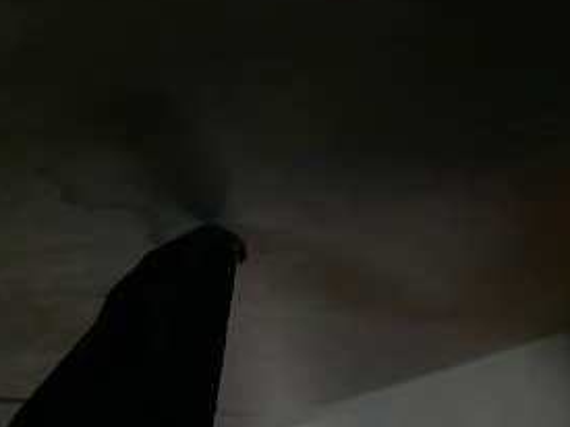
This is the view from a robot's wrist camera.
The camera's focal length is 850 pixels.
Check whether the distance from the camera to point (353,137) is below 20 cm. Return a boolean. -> True
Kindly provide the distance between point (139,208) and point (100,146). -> Roughly 1.9 cm
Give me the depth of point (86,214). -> Roughly 11.1 cm
